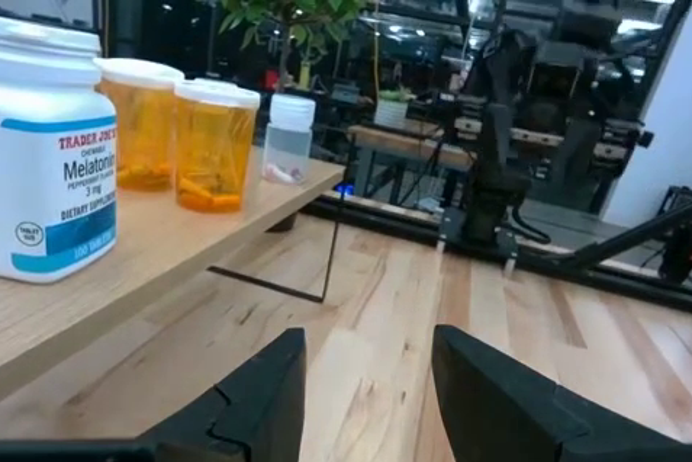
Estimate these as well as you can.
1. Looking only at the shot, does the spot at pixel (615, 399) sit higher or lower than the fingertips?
lower
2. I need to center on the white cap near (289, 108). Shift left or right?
left
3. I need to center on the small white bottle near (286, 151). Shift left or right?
left
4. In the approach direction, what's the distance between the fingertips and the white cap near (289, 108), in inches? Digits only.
10.8
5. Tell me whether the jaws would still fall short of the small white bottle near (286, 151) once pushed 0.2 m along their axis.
yes
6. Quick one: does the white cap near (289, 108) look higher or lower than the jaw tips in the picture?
higher
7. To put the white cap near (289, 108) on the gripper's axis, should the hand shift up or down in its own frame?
up
